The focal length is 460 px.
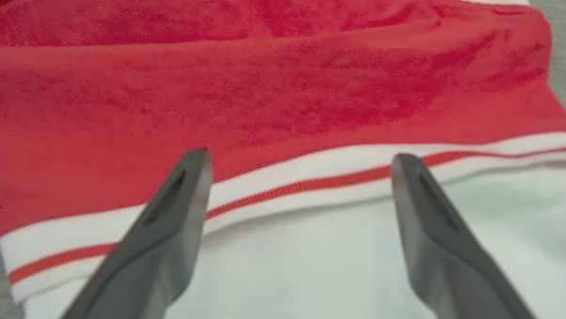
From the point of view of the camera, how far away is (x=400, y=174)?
0.099 metres

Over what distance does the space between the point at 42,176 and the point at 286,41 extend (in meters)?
0.090

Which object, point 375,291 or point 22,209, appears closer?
point 375,291

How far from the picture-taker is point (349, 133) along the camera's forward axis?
148 mm

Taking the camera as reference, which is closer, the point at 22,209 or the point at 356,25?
the point at 22,209

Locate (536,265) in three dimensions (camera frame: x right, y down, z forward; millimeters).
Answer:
(62, 26, 110)

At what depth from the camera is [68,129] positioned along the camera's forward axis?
0.527ft

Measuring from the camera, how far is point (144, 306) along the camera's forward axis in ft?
0.240

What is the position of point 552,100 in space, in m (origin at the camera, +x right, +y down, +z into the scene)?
(0.085, -0.018, 0.141)

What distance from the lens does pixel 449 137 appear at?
13.9cm

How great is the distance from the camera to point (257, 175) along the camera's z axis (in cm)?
13.7

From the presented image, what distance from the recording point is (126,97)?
0.158 metres

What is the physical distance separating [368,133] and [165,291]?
0.284 ft

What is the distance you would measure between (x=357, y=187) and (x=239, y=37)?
0.083 metres

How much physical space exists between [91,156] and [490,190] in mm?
124

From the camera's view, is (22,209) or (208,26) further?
(208,26)

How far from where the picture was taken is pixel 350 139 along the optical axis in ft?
0.476

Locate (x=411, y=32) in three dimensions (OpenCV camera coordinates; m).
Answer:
(0.046, -0.045, 0.161)

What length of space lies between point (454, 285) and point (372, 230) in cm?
4.7

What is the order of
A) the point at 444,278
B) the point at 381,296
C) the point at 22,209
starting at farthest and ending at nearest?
the point at 22,209 → the point at 381,296 → the point at 444,278

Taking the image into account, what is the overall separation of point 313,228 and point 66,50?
11.0cm

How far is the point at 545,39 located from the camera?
0.150m

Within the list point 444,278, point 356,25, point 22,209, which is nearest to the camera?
point 444,278
